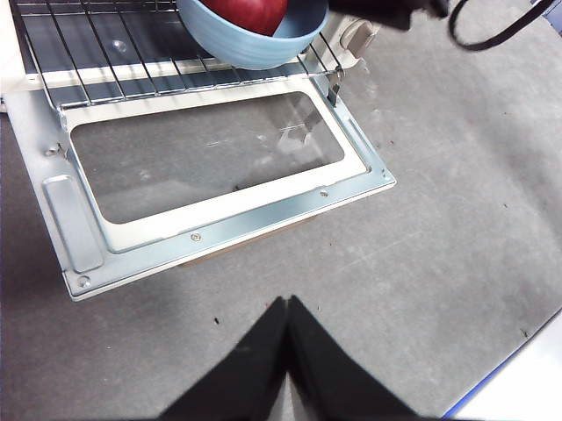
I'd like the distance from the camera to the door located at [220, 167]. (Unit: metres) 0.377 metres
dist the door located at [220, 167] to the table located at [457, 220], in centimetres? 27.8 centimetres
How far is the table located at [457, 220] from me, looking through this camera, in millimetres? 463 millimetres
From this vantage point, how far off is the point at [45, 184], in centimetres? 27.0 centimetres
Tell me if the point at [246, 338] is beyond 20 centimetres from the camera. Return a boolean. false
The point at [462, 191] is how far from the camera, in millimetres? 490 millimetres
